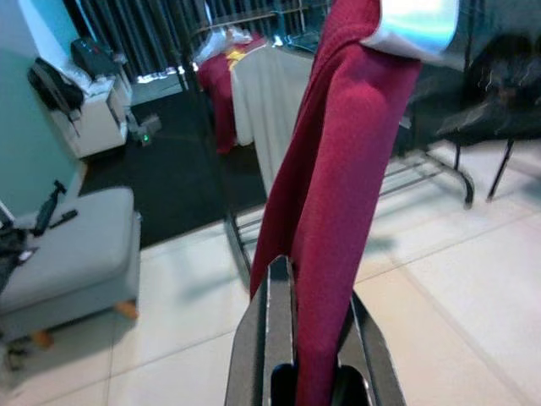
If I'm looking through this camera, how far away is the surface at (259, 101)?
122.2 cm.

From the surface at (259, 101), how far is the surface at (354, 125)?
119.8 cm.

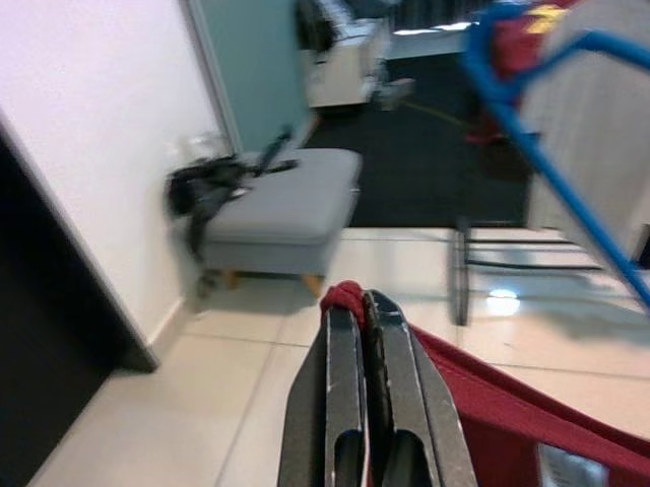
If I'm looking through this camera, how far away is the surface at (445, 439)?
6.7 cm.

From the surface at (445, 439), how far is the surface at (303, 367)?
3.1 cm.

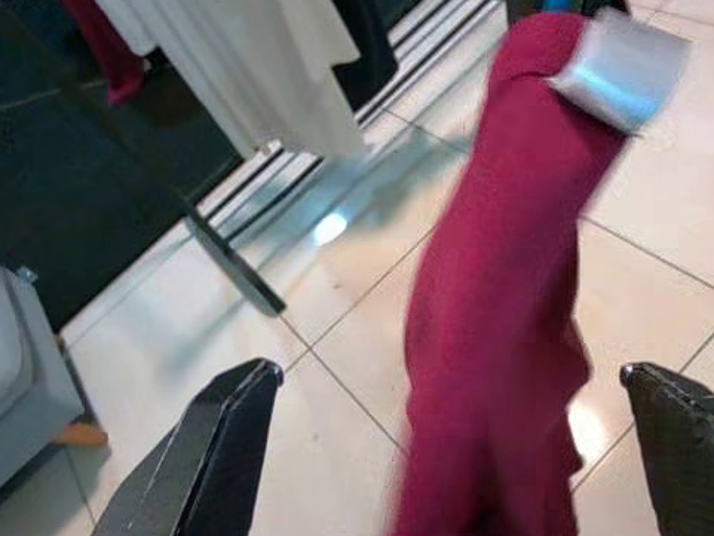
If I'm looking through this camera, how far away is the surface at (713, 308)?
94.2 cm.

From the surface at (655, 490), how far is the surface at (695, 324)?
98.5 cm.

